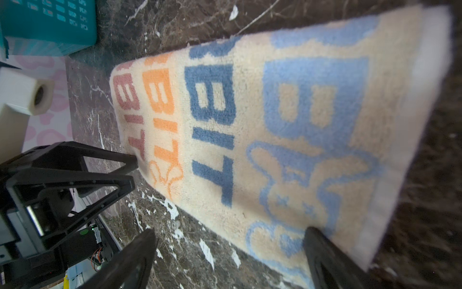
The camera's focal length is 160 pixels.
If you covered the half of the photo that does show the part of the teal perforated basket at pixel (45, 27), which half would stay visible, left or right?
right
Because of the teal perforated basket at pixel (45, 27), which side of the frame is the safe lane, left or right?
right
